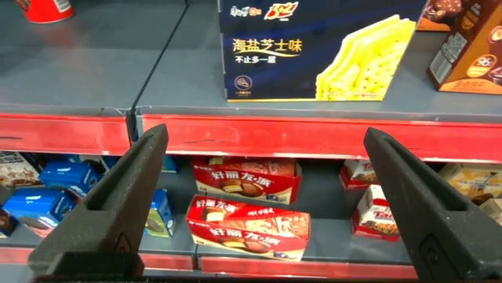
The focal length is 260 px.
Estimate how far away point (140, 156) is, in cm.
9.7
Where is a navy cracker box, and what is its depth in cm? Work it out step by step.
Pixel: (312, 50)
Opposite edges: (223, 50), (404, 50)
Apparent span = 404 − 223 = 181 px
True span ≈ 15.9 cm
Distance = focal length × true span ÷ apparent span = 260 × 15.9 ÷ 181 = 22.8 cm
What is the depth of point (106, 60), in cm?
32.6
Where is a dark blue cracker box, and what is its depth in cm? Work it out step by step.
Pixel: (39, 207)
Opposite edges: (25, 225), (51, 190)
Apparent span = √((51 − 25)² + (225 − 190)²) = 44 px
True span ≈ 9.2 cm
Distance = focal length × true span ÷ apparent span = 260 × 9.2 ÷ 44 = 54.4 cm
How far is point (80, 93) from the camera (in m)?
0.281
